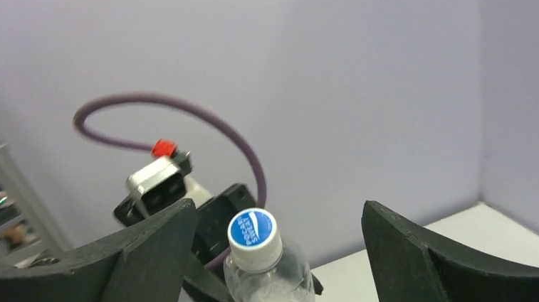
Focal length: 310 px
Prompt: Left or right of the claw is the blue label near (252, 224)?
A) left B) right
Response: A

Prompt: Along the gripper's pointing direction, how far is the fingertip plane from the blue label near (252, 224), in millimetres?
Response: 10 millimetres

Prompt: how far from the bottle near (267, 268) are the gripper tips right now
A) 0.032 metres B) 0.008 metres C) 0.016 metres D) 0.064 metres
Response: D

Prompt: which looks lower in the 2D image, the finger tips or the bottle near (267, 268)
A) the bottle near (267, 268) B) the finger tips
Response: A

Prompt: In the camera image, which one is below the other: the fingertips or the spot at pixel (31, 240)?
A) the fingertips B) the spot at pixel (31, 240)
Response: B

